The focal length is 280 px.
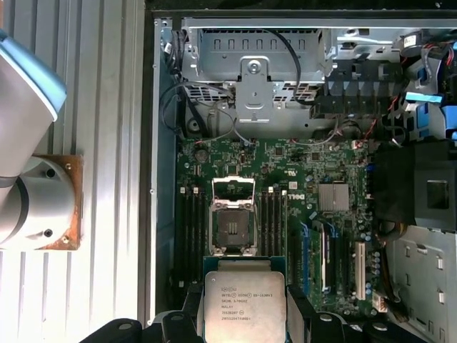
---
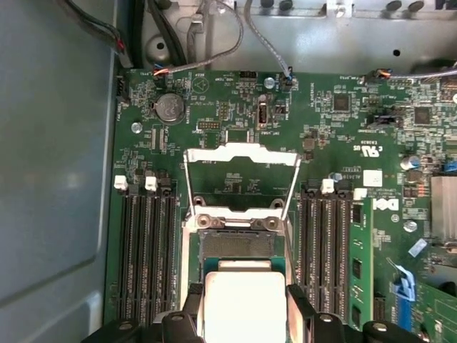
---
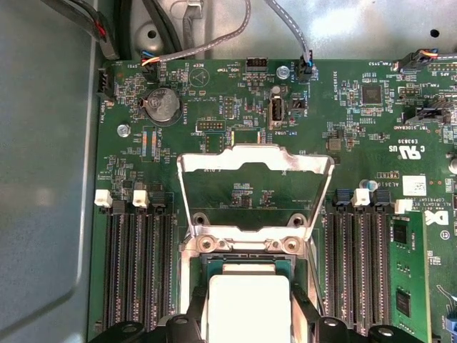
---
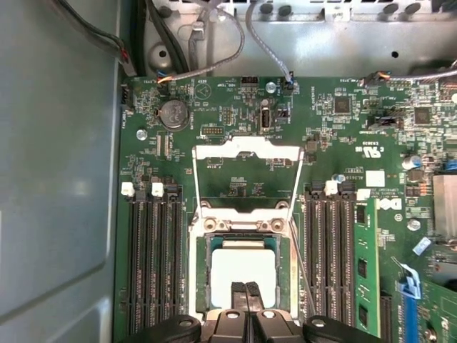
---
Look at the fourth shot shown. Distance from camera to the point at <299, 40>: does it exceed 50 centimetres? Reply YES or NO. NO
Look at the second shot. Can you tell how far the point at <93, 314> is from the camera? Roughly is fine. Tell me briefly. The point at <93, 314> lies at roughly 19 centimetres from the camera.
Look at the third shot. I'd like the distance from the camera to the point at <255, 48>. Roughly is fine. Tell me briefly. Along the camera's viewing axis, the point at <255, 48> is 19 centimetres out.
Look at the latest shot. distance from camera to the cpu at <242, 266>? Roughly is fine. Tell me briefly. The cpu at <242, 266> sits 19 centimetres from the camera.
